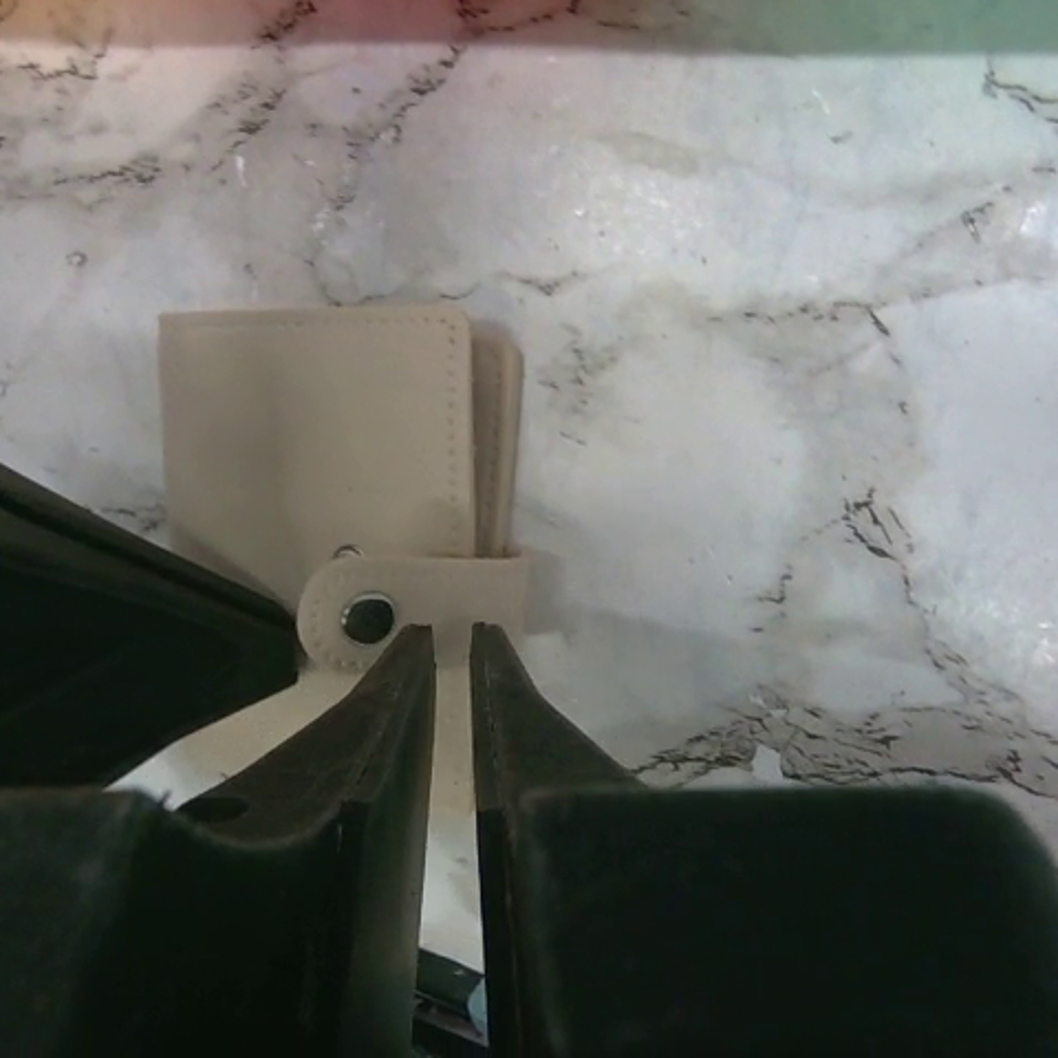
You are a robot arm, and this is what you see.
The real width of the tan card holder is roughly 7.7 centimeters.
